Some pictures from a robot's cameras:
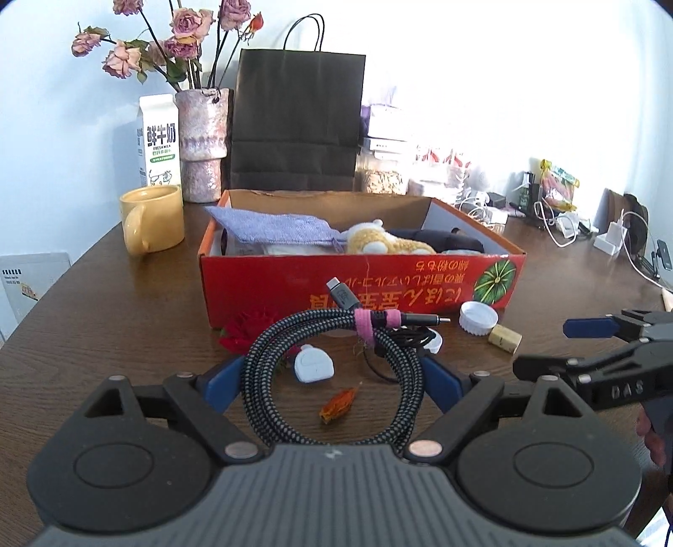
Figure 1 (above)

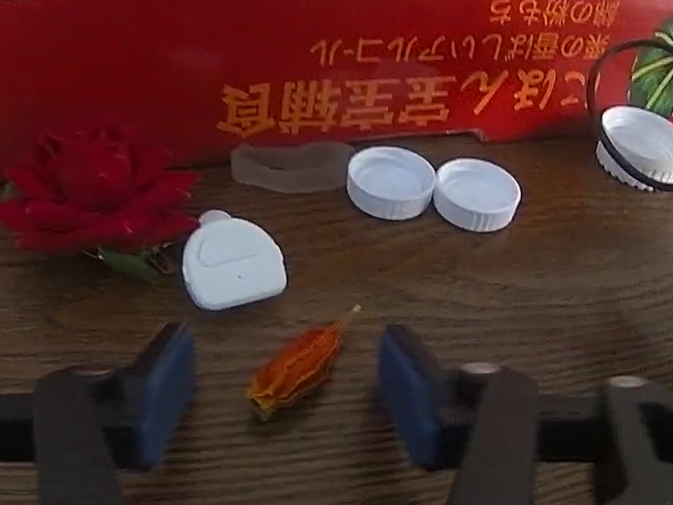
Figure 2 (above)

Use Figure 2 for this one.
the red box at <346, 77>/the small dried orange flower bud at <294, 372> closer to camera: the small dried orange flower bud
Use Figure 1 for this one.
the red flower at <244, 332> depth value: 21.9 cm
